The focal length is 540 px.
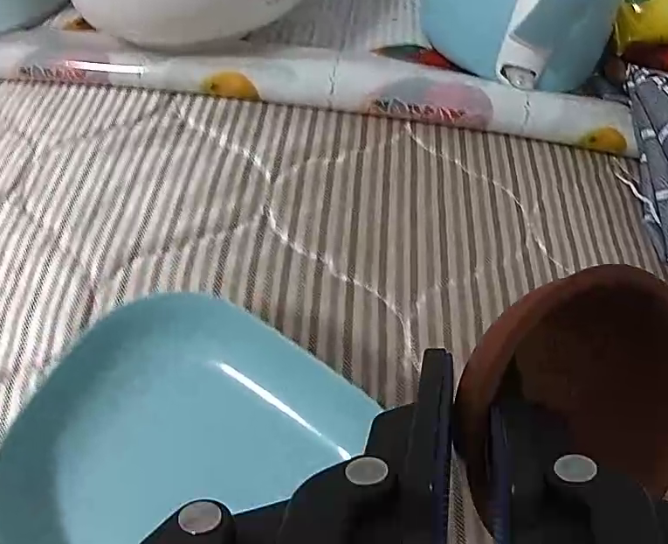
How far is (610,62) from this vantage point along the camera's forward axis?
371 mm

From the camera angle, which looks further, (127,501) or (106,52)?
(106,52)

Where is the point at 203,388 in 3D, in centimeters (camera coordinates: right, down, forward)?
(-5.2, 4.5, 20.4)

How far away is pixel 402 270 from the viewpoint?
0.272 m

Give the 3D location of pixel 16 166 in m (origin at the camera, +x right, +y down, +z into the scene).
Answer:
(-0.200, -0.057, 0.285)

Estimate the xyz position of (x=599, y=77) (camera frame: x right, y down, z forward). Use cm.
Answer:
(21.2, -16.0, 37.9)

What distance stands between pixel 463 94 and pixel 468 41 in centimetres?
5.5

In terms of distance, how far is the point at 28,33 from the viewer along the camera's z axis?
0.338 meters

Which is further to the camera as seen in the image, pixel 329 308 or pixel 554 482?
pixel 329 308

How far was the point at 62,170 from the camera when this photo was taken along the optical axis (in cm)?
28.6

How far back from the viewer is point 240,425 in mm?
201

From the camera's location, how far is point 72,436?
188 mm

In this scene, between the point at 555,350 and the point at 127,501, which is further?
the point at 127,501

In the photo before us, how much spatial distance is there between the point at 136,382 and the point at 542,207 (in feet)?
0.797

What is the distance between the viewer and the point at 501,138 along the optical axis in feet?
1.096

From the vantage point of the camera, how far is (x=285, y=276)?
0.864 feet

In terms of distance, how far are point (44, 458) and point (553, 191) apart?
12.25 inches

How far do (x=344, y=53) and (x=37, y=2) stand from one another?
10.28 inches

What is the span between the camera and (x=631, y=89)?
30.8 centimetres

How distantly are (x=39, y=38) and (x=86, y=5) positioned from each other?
0.078m

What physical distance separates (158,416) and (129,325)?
3.6cm

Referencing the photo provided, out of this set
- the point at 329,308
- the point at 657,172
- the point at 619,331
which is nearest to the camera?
the point at 619,331

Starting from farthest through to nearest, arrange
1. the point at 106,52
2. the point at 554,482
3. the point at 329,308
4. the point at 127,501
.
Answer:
the point at 106,52, the point at 329,308, the point at 127,501, the point at 554,482
